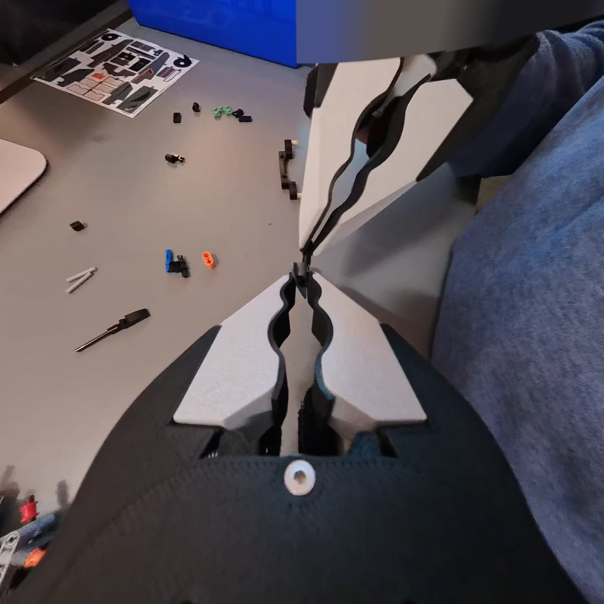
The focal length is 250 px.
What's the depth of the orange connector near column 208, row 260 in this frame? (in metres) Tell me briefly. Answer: That's 0.242 m.
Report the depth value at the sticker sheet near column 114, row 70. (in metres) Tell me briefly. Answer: Roughly 0.351 m from the viewpoint.
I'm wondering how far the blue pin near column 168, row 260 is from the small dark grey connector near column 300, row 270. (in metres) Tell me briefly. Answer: About 0.166 m, straight-line.
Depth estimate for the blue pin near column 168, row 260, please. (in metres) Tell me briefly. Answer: It's about 0.239 m away.
